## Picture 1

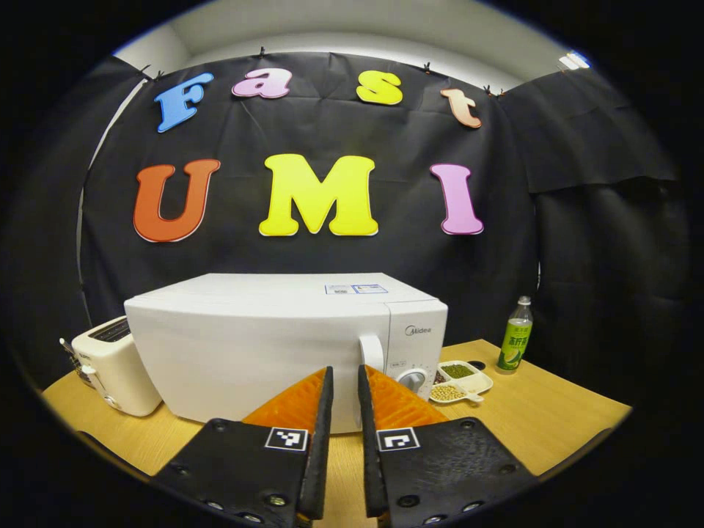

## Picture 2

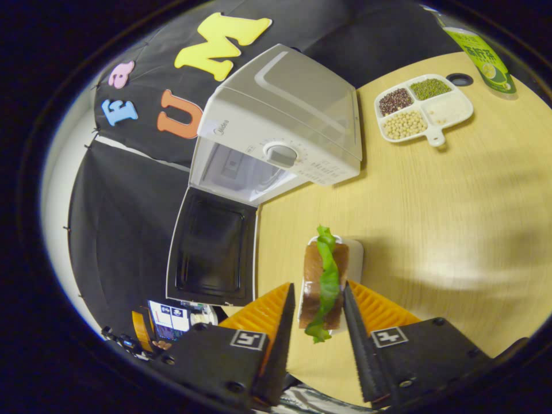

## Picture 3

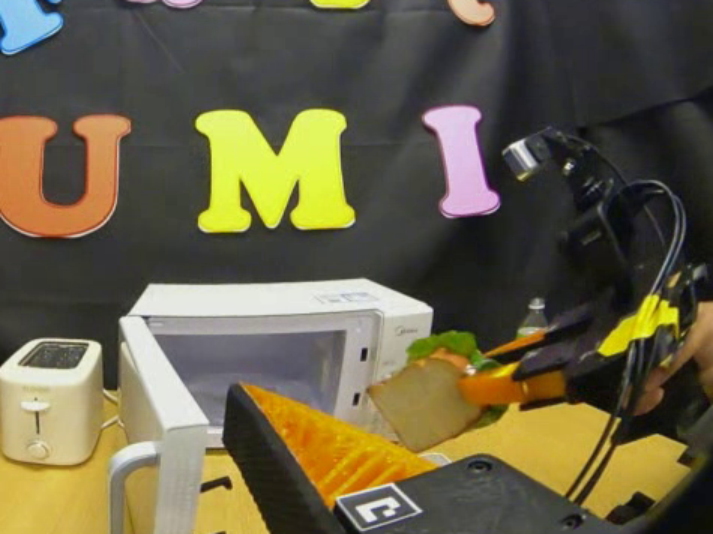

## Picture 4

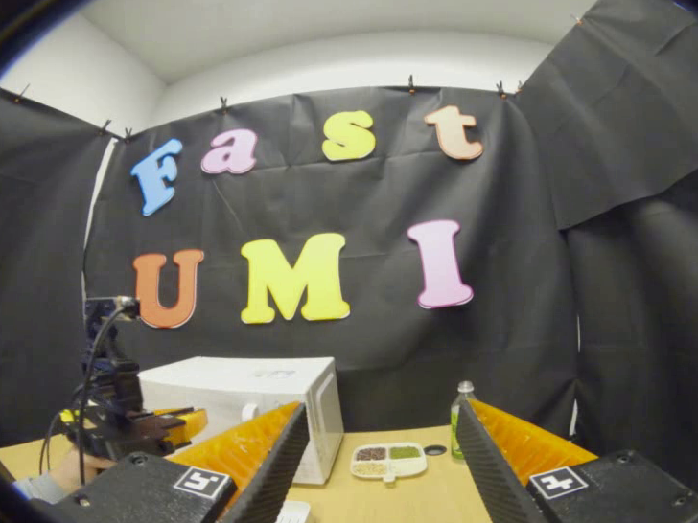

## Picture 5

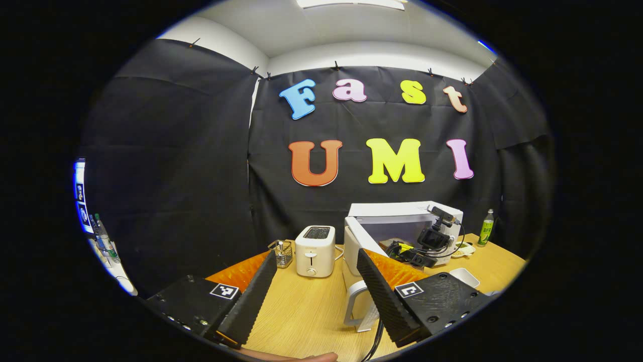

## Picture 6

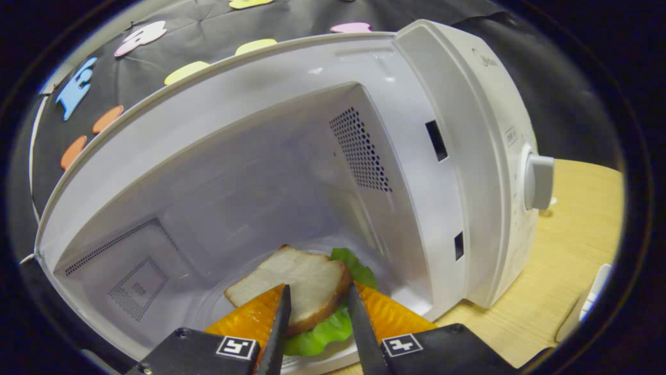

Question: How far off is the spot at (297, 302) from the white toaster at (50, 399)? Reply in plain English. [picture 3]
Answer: The distance of the white toaster at (50, 399) from the spot at (297, 302) is about 35 centimetres.

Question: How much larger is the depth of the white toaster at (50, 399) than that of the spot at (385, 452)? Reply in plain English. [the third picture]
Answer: Taking the spot at (385, 452) as the reference, the white toaster at (50, 399) is farther away by 33 centimetres.

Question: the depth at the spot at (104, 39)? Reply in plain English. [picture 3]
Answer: In camera coordinates, the spot at (104, 39) has a depth of 80 centimetres.

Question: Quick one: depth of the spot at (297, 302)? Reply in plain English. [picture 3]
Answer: Measured from the camera, the spot at (297, 302) is 65 centimetres away.

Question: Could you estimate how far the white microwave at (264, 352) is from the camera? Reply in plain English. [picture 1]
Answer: The white microwave at (264, 352) sits 21 centimetres from the camera.

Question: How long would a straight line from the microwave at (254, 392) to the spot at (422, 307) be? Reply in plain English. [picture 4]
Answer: Going straight from the microwave at (254, 392) to the spot at (422, 307) covers 55 centimetres.

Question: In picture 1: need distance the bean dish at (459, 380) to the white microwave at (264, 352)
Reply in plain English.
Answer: The estimated distance from the white microwave at (264, 352) to the bean dish at (459, 380) is 38 centimetres.

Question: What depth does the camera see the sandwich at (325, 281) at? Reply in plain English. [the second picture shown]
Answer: Relative to the camera, the sandwich at (325, 281) sits at a depth of 11 centimetres.

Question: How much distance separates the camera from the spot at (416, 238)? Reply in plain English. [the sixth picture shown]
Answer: The estimated depth of the spot at (416, 238) from the camera is 11 centimetres.

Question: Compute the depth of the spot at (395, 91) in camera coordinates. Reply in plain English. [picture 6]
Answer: The depth of the spot at (395, 91) is 9 centimetres.

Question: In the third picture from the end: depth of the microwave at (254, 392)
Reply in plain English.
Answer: The depth of the microwave at (254, 392) is 47 centimetres.

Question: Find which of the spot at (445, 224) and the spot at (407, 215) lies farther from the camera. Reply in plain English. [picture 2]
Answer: Of the spot at (445, 224) and the spot at (407, 215), the more distant from the viewpoint is the spot at (407, 215).

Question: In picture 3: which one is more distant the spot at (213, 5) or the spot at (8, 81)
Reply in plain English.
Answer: Comparing the spot at (213, 5) with the spot at (8, 81), the object at greater depth is the spot at (213, 5).

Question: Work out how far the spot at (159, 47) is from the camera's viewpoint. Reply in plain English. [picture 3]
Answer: The spot at (159, 47) lies at roughly 85 centimetres from the camera.

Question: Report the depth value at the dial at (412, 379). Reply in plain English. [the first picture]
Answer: The z-distance from the camera to the dial at (412, 379) is 24 centimetres.

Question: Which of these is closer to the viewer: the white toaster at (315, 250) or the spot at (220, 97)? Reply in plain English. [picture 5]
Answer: For the white toaster at (315, 250) versus the spot at (220, 97), closer to the camera is the white toaster at (315, 250).

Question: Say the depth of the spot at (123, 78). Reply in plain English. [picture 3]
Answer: The depth of the spot at (123, 78) is 83 centimetres.

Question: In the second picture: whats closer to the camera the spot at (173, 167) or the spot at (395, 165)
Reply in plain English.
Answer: The spot at (173, 167) and the spot at (395, 165) differ in depth, and the closer of them is the spot at (395, 165).

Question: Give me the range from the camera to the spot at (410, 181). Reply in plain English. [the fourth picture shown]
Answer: Along the camera's viewing axis, the spot at (410, 181) is 95 centimetres out.

